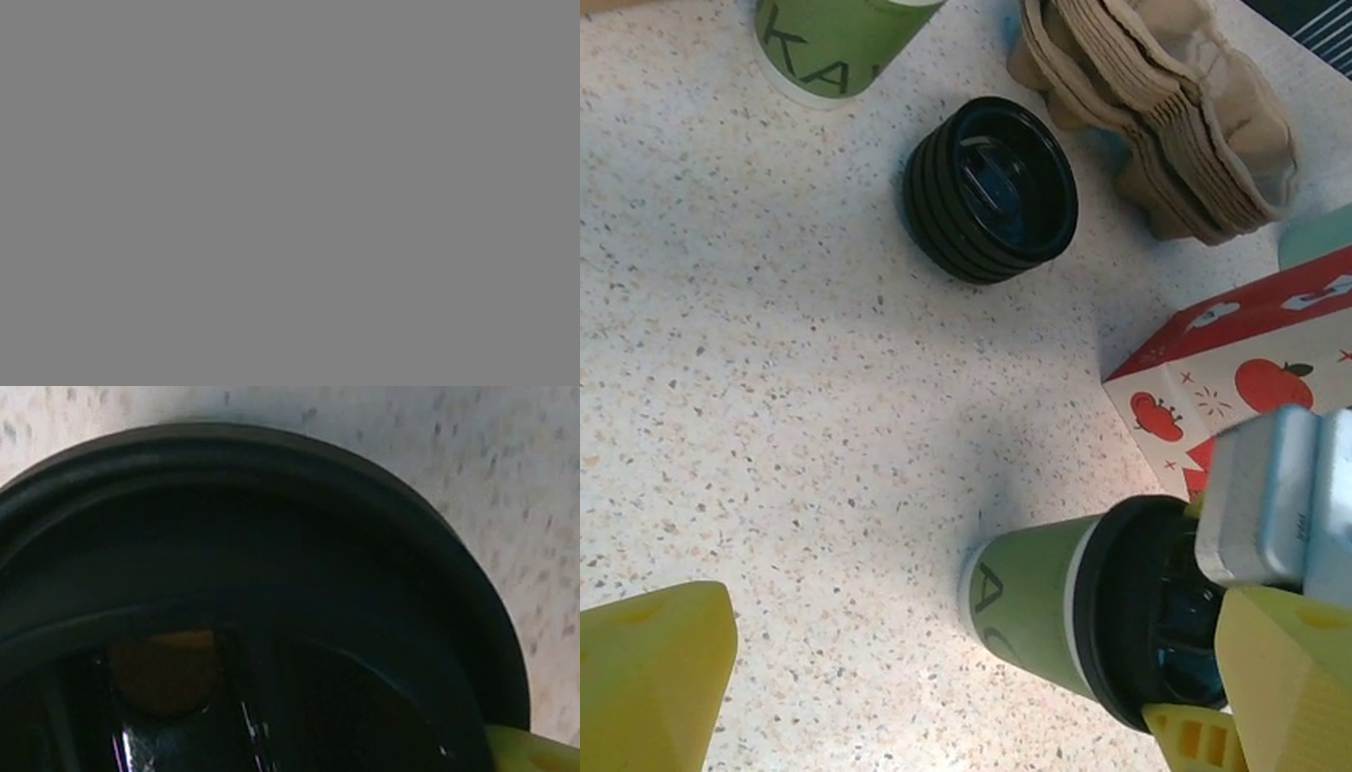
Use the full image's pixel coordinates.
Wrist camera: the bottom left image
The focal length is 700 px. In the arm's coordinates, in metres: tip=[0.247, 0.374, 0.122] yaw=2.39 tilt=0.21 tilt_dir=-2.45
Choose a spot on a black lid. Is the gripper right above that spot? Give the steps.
Black lid: pixel (196, 768)
Going straight down, the gripper lands at: (200, 765)
Error right in the picture ≈ -0.001 m
Error up in the picture ≈ 0.005 m
Picture right, in the arm's axes = (cos(yaw), sin(yaw)) = (cos(2.39), sin(2.39)) = (-0.731, 0.683)
Picture up, in the arm's axes = (-sin(yaw), cos(yaw)) = (-0.683, -0.731)
Move = error right × picture right + error up × picture up = -0.001 × (-0.731, 0.683) + 0.005 × (-0.683, -0.731) = (-0.003, -0.004) m
Goal = tip + move = (0.247, 0.374) + (-0.003, -0.004) = (0.244, 0.370) m
Distance to move = √((-0.003)² + (-0.004)²) = 0.005 m
Lined up (within 0.02 m)? 0.005 < 0.02, so yes
